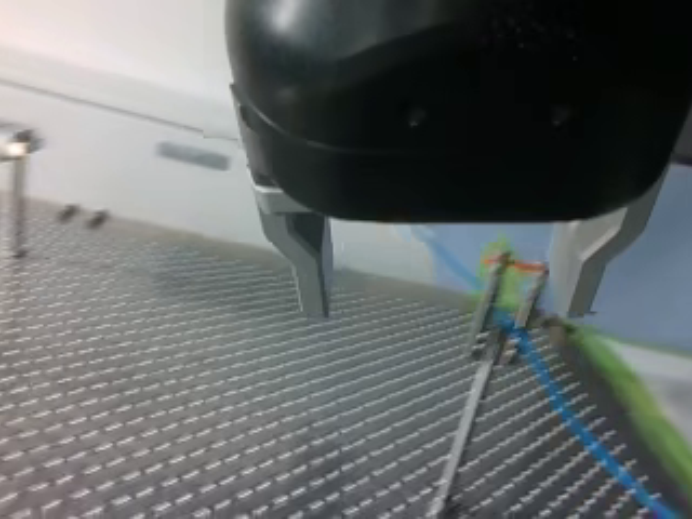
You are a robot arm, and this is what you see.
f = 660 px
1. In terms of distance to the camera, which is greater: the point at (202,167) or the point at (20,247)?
The point at (202,167) lies farther out.
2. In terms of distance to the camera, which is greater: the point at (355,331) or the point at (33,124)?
The point at (33,124) lies farther out.
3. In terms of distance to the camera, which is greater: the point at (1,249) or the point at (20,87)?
The point at (20,87) lies farther out.
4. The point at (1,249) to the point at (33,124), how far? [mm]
640 mm
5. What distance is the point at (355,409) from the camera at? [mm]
The point at (355,409) sits about 475 mm away.
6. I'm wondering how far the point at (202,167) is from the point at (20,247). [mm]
598 mm or so.
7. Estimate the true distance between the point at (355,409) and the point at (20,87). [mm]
roughly 927 mm
